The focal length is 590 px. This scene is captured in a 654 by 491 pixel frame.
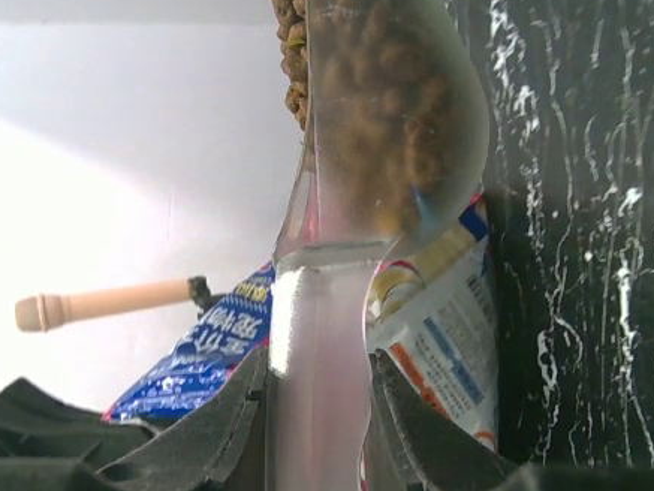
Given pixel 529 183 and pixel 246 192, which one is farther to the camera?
pixel 246 192

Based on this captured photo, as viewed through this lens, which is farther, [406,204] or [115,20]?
[115,20]

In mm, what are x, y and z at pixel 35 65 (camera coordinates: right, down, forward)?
(-474, -292, 964)

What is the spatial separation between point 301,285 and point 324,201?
1.8cm

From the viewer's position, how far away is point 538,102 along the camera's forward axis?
44.5 cm

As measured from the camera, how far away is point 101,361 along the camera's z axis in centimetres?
94.1

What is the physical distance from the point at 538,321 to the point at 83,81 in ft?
2.735

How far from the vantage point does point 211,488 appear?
0.203 ft

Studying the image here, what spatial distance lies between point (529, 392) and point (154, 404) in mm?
293

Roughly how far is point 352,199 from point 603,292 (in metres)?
0.310

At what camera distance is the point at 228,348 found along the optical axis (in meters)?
0.429

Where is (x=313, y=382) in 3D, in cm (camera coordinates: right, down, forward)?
(-0.3, 2.8, 12.0)

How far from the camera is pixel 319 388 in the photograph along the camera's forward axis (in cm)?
12.0

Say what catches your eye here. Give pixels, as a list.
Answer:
- clear scoop (319, 442)

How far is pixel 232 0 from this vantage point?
948mm

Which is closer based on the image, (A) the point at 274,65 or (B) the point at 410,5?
(B) the point at 410,5

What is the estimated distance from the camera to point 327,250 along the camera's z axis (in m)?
0.120

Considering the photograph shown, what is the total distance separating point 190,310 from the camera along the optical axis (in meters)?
0.966
